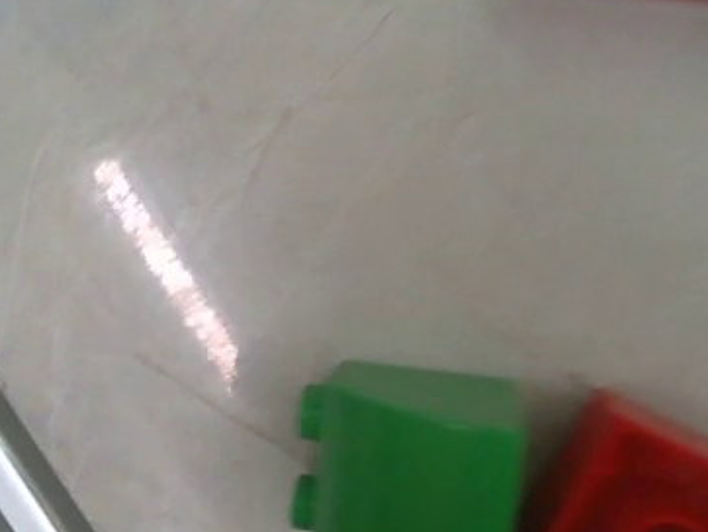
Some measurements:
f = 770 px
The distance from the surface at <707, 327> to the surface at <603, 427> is 2.6 centimeters.
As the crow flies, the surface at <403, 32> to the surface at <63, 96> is 6.0 centimeters.
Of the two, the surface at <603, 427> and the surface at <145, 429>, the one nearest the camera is the surface at <603, 427>.
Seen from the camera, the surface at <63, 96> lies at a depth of 13.5 centimeters.
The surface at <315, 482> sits 12.3 centimeters from the camera.
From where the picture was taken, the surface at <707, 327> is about 12.3 centimeters away.
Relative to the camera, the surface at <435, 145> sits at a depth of 12.7 centimeters.
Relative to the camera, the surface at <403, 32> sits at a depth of 12.6 centimeters.
